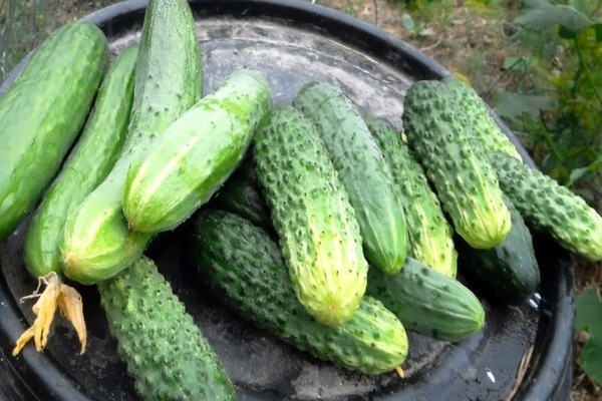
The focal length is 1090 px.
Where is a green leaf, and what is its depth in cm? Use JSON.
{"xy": [520, 104], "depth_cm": 106.2}
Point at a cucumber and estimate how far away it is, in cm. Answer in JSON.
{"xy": [81, 165], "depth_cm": 71.5}
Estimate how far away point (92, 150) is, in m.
0.726
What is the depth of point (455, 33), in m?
1.306
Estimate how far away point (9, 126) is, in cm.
71.5
